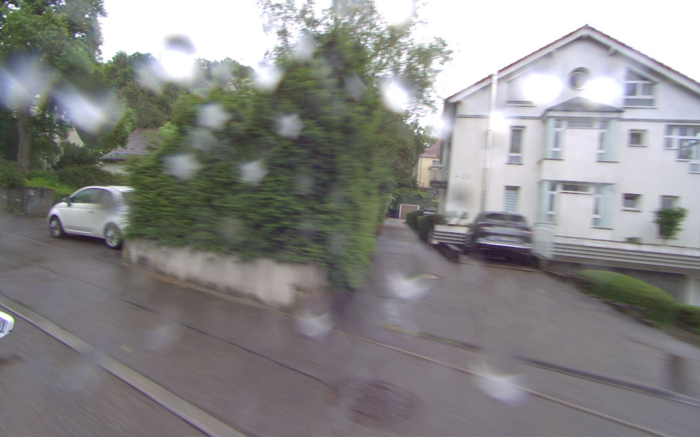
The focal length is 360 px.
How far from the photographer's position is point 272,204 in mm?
5577

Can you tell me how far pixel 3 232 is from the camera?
9.82 m

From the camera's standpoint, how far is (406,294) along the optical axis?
6878 mm

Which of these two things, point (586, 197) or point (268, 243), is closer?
point (268, 243)

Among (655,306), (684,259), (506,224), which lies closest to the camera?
(655,306)

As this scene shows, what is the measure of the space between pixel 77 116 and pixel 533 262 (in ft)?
79.7

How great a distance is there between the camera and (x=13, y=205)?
45.3 ft

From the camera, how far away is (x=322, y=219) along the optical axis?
18.1ft

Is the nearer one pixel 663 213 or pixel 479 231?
pixel 479 231

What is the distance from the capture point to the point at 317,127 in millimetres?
5065

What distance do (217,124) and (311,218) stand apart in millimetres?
2008

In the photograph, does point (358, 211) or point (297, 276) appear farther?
point (358, 211)

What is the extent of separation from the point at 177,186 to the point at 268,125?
2114 millimetres

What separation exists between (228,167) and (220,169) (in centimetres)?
21

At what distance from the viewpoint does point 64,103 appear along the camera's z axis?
55.5 ft

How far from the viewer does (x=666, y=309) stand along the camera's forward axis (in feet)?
25.8

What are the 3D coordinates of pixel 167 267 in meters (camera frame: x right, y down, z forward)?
(-3.44, 0.70, 6.73)

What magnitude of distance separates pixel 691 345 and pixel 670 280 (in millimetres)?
4027

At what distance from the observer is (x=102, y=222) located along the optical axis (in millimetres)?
8996

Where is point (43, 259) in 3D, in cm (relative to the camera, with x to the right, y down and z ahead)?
(-593, 58, 693)

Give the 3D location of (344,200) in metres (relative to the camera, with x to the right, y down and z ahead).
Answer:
(-0.12, -0.47, 6.34)

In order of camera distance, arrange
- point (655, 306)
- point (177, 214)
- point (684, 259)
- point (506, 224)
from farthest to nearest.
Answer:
1. point (684, 259)
2. point (506, 224)
3. point (655, 306)
4. point (177, 214)

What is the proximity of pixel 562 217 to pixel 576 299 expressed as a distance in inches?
346
